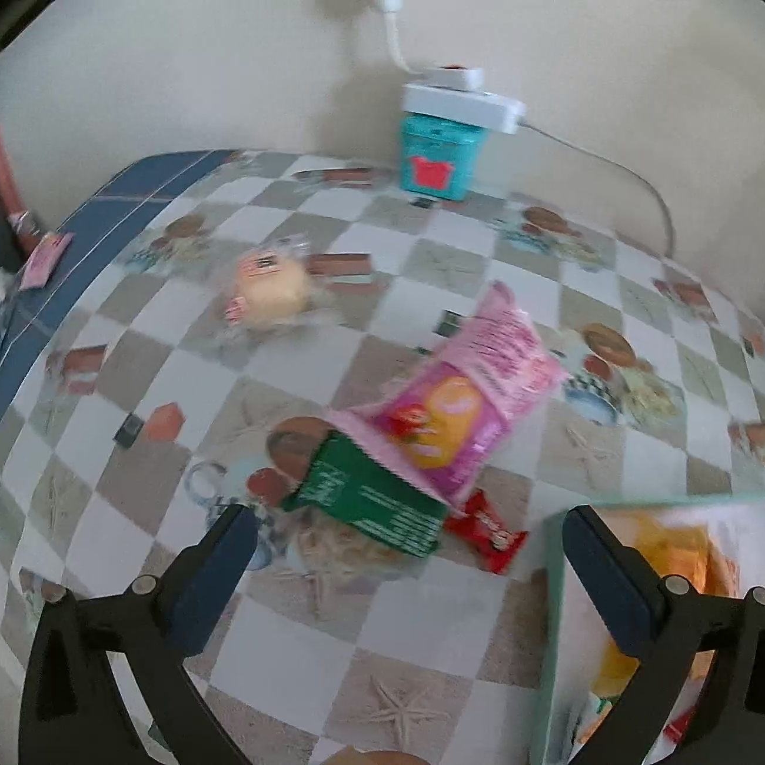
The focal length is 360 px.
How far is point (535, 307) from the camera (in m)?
0.272
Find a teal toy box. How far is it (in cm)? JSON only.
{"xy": [439, 150], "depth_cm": 28.5}
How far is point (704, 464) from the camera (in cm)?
21.8
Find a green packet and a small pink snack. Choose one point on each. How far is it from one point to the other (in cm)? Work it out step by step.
Green packet: pixel (355, 489), depth: about 17.0 cm
Small pink snack: pixel (439, 426), depth: about 14.3 cm
Difference across the image: about 5.0 cm
Depth difference = 17.0 - 14.3 = 2.7 cm
Total distance = sqrt(difference across the image^2 + depth difference^2) = sqrt(5.0^2 + 2.7^2) = 5.7 cm
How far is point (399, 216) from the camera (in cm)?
31.7
